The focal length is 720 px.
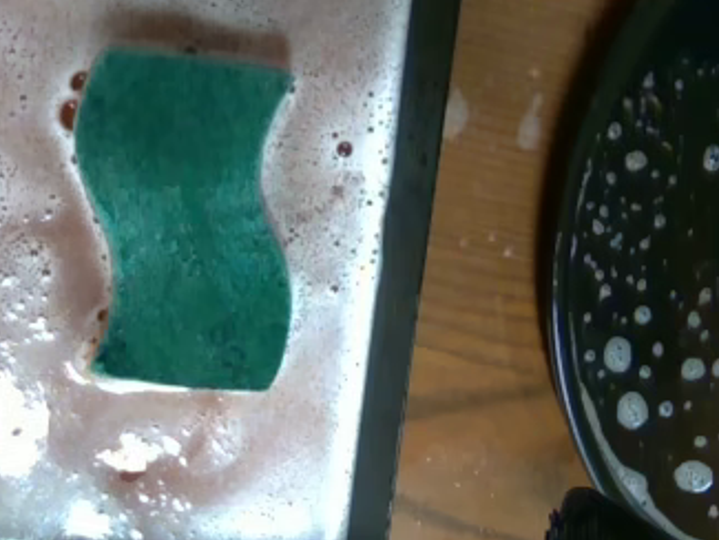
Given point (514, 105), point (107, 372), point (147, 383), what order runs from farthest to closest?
point (514, 105)
point (147, 383)
point (107, 372)

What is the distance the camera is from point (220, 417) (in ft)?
0.896

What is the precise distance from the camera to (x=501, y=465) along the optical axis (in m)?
0.323

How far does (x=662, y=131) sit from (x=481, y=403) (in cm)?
13.4

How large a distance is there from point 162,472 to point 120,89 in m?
0.144

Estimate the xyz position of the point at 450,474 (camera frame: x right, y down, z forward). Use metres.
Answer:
(0.038, 0.088, 0.317)

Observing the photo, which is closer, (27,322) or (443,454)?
(27,322)

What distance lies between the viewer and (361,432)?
0.286m

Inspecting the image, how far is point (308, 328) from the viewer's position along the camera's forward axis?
0.909 feet

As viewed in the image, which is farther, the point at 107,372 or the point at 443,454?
the point at 443,454

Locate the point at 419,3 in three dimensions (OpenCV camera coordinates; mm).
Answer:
(21, -96, 264)

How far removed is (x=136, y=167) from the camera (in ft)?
0.765

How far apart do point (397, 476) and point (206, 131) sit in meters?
0.167

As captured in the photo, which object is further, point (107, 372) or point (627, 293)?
point (627, 293)

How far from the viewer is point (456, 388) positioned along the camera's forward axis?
1.020 feet

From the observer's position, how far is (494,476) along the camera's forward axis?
0.323 meters

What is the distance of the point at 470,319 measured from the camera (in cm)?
30.7

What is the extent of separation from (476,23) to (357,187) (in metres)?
0.080

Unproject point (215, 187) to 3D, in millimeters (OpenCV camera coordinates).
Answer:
(-49, -28, 241)

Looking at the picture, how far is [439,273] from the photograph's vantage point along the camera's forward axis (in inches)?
11.83

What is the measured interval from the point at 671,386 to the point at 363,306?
0.480ft

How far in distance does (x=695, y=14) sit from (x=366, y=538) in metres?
0.246

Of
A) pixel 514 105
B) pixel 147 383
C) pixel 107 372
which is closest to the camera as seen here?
pixel 107 372
